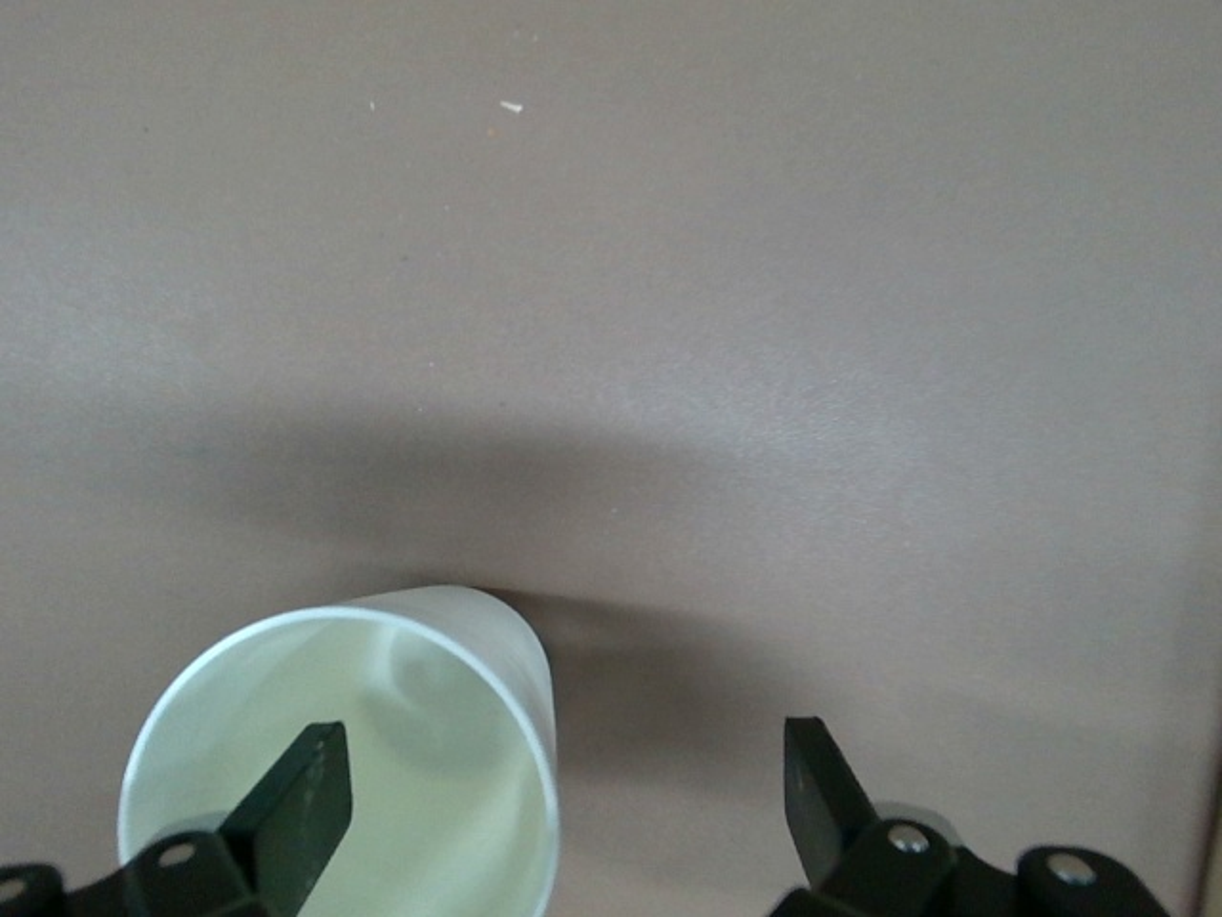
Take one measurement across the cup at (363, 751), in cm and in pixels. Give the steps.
Physical size ~ 7.3 cm
Endpoints: (132, 751), (554, 751)
Apparent size = 554 - 132 = 422 px
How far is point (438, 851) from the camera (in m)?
0.18
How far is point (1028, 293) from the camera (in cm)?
20.0
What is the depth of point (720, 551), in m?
0.20
